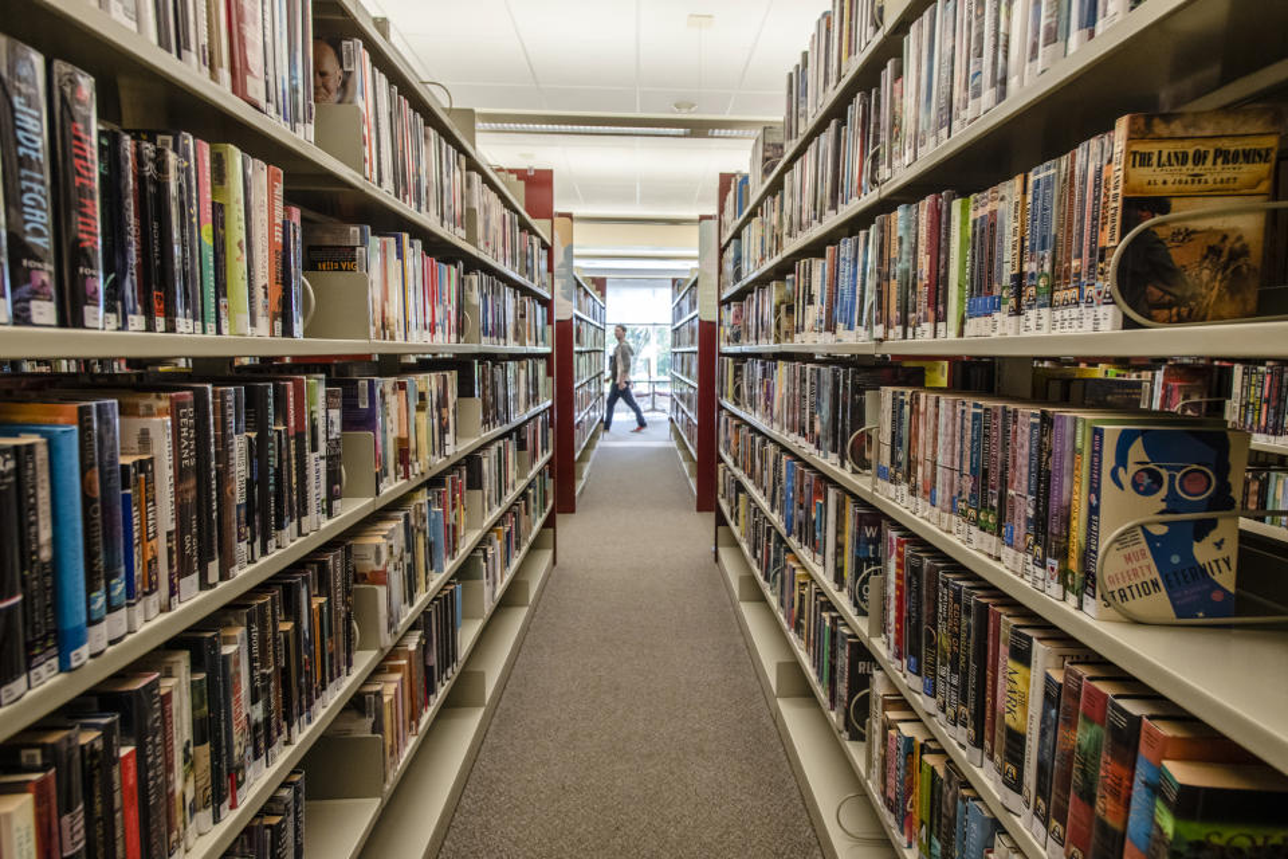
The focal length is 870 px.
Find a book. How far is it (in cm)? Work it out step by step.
Pixel: (77, 195)
Edge pixels: (69, 63), (85, 326)
Size in the image = √((85 − 69)² + (326 − 63)²) = 263 px
Actual size ≈ 24.4 cm
Depth = focal length × actual size / size in the image = 870 × 24.4 / 263 = 80.7 cm
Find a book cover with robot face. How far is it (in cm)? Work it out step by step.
Pixel: (1171, 545)
Edge pixels: (1161, 619), (1171, 427)
Size in the image = √((1171 − 1161)² + (619 − 427)²) = 192 px
Actual size ≈ 19.5 cm
Depth = focal length × actual size / size in the image = 870 × 19.5 / 192 = 88.4 cm
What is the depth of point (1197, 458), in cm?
89.2
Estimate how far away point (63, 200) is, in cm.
79.6
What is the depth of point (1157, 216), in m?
0.847
